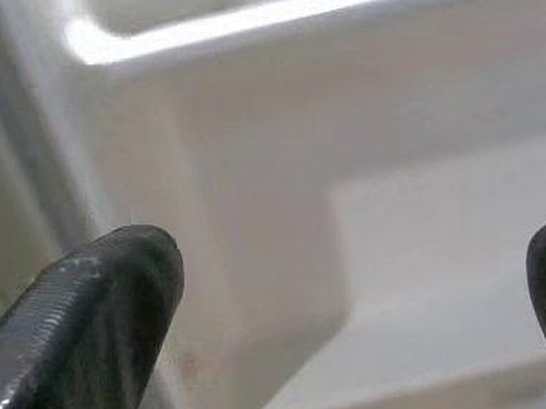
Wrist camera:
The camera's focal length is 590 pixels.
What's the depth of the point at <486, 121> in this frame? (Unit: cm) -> 32.3 cm.
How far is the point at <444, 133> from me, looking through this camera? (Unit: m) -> 0.326 m.
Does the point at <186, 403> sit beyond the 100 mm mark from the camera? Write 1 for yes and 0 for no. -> 1
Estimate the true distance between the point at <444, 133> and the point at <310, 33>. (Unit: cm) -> 13.2 cm.
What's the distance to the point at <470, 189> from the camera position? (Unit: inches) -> 13.5 in.
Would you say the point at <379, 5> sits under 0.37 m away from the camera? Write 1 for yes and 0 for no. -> 1
